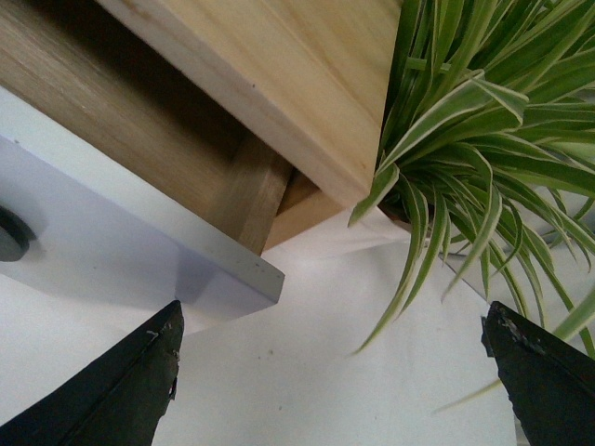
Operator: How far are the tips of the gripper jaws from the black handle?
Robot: 86 mm.
